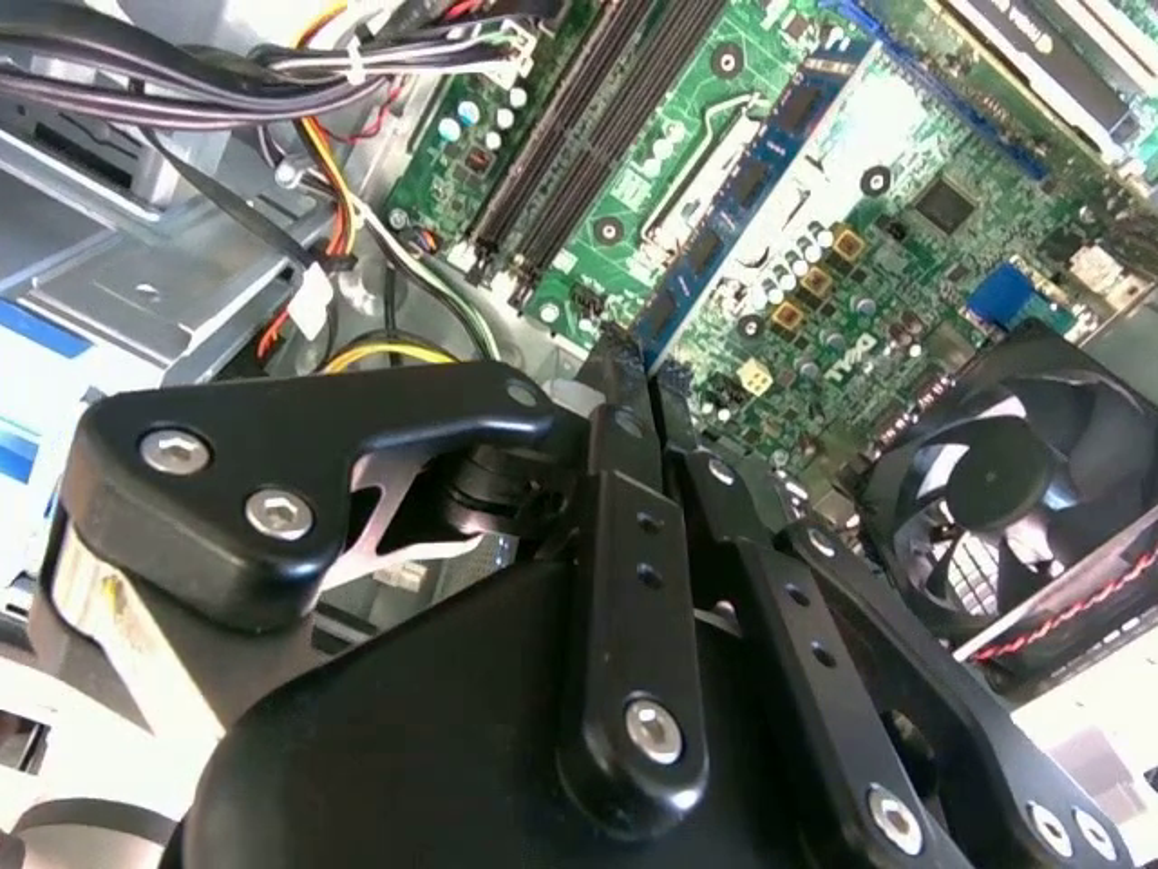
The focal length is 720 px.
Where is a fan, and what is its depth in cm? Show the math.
Pixel: (1014, 491)
Endpoints: (894, 574), (1121, 384)
Size in pixels = sqrt((1121 - 894)^2 + (574 - 384)^2) = 296 px
Physical size: about 9.2 cm
Depth = focal length * physical size / size in pixels = 720 * 9.2 / 296 = 22.4 cm
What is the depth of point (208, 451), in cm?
7.5
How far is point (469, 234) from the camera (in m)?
0.280
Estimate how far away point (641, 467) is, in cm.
11.2
